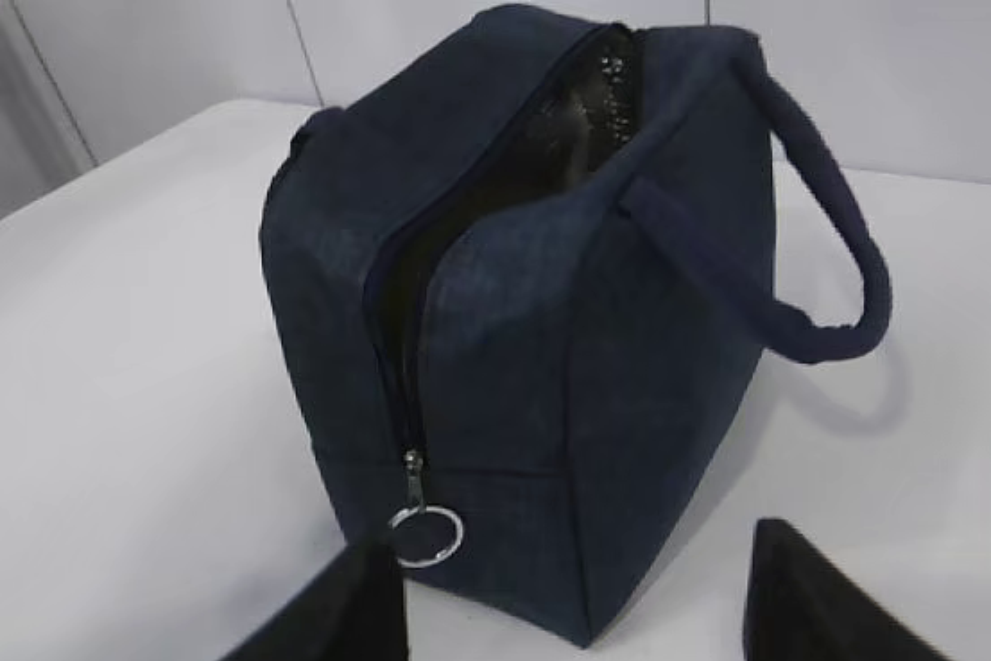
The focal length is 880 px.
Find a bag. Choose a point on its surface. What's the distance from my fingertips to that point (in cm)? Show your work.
Where the fingertips would meet: pixel (568, 582), depth ≈ 12.1 cm
Bag: pixel (520, 242), depth ≈ 26.1 cm
Ahead = object depth - fingertip depth = 26.1 - 12.1 = 14.0 cm
Right of the fingertips ≈ -1.6 cm
Down from the fingertips ≈ -7.1 cm
Distance = √(ahead² + right² + down²) = √(14.0² + (-1.6)² + (-7.1)²) = 15.8 cm
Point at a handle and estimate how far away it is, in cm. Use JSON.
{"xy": [782, 326], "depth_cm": 27.1}
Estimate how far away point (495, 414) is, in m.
0.291
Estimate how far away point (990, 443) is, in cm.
41.1
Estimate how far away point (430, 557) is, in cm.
35.3
